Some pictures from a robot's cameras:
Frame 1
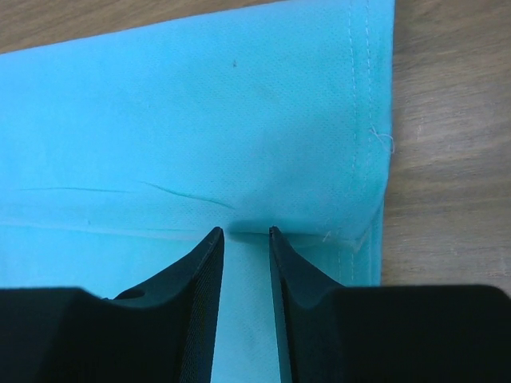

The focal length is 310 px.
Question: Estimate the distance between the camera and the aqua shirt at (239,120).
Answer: Roughly 15.5 centimetres.

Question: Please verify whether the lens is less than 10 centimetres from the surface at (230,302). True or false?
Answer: false

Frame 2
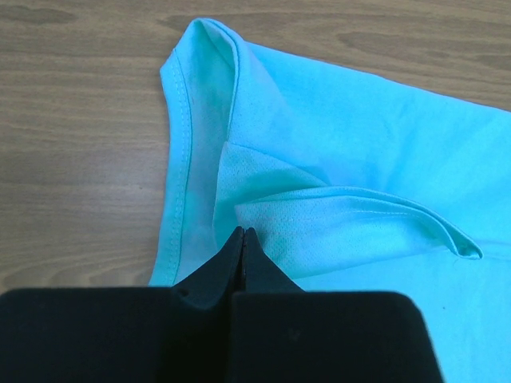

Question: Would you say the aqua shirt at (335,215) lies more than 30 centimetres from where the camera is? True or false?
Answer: false

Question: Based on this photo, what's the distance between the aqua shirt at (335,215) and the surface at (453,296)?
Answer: I get 13.0 centimetres.

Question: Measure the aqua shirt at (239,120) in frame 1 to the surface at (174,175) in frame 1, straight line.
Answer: About 4.8 centimetres.

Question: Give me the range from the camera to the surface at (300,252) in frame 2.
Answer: The surface at (300,252) in frame 2 sits about 19.4 centimetres away.

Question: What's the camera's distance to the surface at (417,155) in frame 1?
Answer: The camera is 13.8 centimetres from the surface at (417,155) in frame 1.

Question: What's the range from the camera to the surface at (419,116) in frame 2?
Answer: Estimated at 22.9 centimetres.

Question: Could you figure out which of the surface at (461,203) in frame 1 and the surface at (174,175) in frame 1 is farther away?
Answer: Farther: the surface at (174,175) in frame 1

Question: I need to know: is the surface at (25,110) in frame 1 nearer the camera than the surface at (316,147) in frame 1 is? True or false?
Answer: false

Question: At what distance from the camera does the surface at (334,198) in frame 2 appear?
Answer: It's roughly 19.7 centimetres from the lens.

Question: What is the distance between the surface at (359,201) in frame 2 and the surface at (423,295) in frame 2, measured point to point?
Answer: Looks like 10.3 centimetres.

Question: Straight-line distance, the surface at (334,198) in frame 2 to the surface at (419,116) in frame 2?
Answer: Estimated: 9.8 centimetres.

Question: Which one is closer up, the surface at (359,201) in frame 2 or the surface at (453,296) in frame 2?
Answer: Should be the surface at (359,201) in frame 2.

